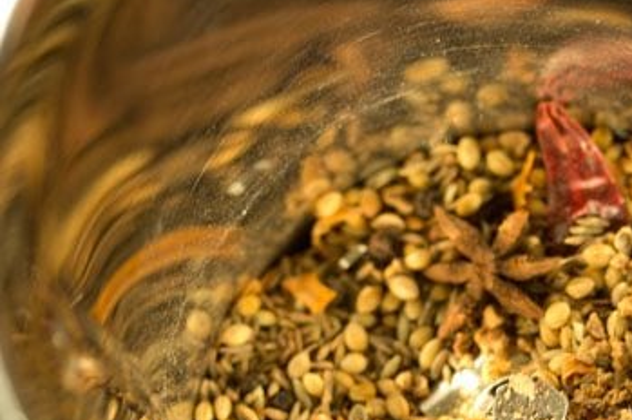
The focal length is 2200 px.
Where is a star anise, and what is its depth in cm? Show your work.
Position in the image: (488, 268)
Opposite edges: (428, 268), (555, 268)
Apparent size = 555 − 428 = 127 px
Actual size ≈ 1.8 cm
Distance from the camera = focal length × actual size ÷ apparent size = 2200 × 1.8 ÷ 127 = 31.2 cm
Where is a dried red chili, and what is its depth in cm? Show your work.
Position in the image: (574, 172)
Opposite edges: (547, 102), (609, 223)
Apparent size = √((609 − 547)² + (223 − 102)²) = 136 px
Actual size ≈ 1.9 cm
Distance from the camera = focal length × actual size ÷ apparent size = 2200 × 1.9 ÷ 136 = 30.7 cm
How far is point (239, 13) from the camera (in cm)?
28.6
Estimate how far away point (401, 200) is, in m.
0.318
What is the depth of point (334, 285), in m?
0.313
